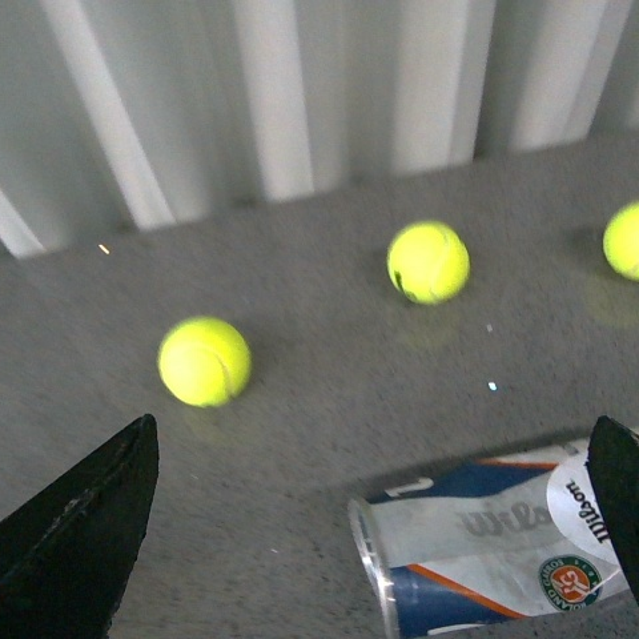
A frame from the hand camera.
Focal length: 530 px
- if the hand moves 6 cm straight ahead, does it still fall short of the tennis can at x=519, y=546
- Yep
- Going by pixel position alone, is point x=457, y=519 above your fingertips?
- Nope.
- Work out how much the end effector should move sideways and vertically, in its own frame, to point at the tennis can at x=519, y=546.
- Shift 9.9 cm right and 17.4 cm down.
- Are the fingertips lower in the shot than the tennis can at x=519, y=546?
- Nope.
